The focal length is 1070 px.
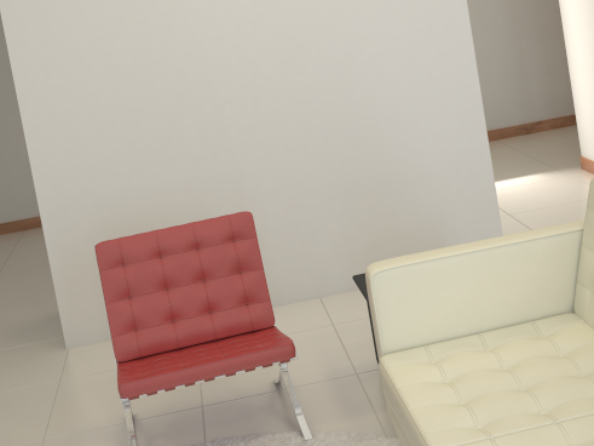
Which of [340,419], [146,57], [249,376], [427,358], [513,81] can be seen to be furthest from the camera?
[513,81]

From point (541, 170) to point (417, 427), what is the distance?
517 centimetres

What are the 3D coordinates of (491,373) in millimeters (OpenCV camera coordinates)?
(628, 478, 3564)

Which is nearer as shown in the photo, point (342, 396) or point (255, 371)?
point (342, 396)

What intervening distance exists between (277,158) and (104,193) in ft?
3.13

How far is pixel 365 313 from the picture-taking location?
18.7 ft

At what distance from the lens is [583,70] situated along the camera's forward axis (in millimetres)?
7502

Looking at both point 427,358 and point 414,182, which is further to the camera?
point 414,182

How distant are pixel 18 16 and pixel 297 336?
220 centimetres

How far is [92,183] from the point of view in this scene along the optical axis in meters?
5.79

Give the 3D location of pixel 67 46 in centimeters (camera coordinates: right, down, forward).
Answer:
(-122, -93, 561)

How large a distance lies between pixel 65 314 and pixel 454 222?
2195mm

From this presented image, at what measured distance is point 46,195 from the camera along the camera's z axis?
227 inches

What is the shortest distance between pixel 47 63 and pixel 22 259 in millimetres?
2901

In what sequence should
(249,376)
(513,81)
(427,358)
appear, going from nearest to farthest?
(427,358), (249,376), (513,81)

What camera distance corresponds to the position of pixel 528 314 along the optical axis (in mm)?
3932

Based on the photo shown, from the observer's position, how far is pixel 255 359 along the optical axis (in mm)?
4243

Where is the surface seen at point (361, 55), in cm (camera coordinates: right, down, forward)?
(35, -91, 581)

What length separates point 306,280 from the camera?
6.04 meters

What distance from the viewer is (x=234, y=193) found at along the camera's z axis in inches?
232

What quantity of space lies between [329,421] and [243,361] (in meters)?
0.51

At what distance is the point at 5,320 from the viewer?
671 cm

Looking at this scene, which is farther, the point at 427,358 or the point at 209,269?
the point at 209,269
